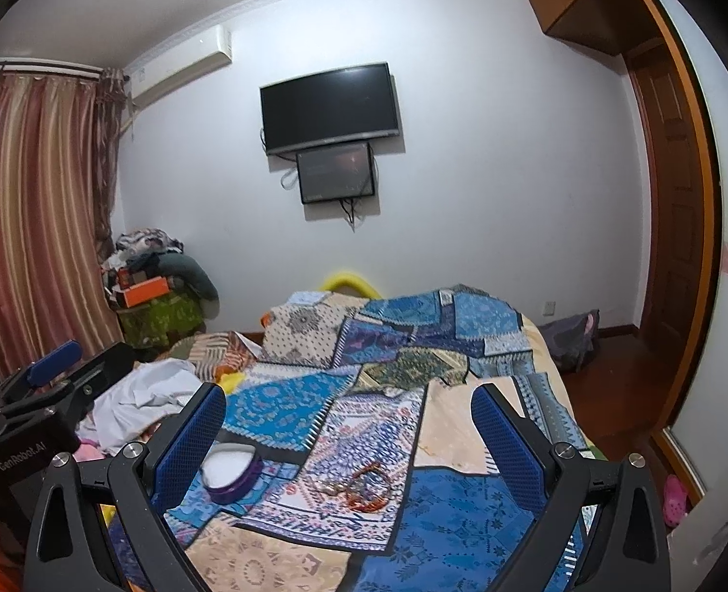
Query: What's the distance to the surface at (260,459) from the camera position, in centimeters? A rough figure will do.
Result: That's 37 centimeters.
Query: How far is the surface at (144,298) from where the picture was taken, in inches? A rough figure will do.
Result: That's 53 inches.
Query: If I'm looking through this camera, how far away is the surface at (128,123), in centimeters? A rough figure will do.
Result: Roughly 149 centimeters from the viewpoint.
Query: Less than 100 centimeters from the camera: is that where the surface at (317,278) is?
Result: No.
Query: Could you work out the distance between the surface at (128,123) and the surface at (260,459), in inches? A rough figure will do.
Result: 102 inches
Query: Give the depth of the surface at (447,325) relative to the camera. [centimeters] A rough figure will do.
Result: Looks like 84 centimeters.
